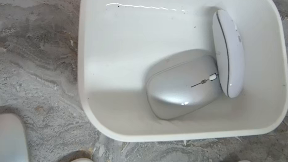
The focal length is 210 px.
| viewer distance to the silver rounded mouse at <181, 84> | 26 cm |
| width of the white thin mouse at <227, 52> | 4 cm |
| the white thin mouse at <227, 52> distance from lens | 27 cm |
